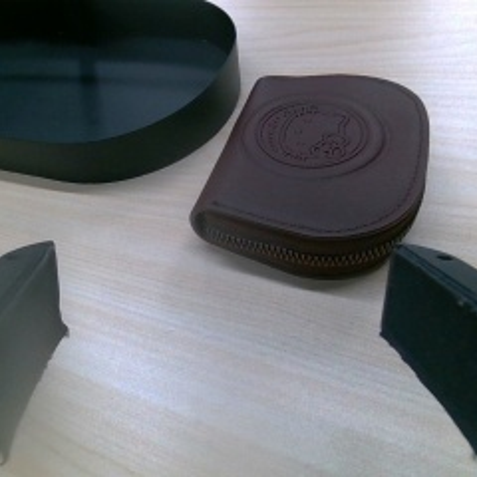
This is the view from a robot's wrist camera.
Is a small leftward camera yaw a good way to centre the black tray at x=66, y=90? yes
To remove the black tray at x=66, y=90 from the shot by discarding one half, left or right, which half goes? left
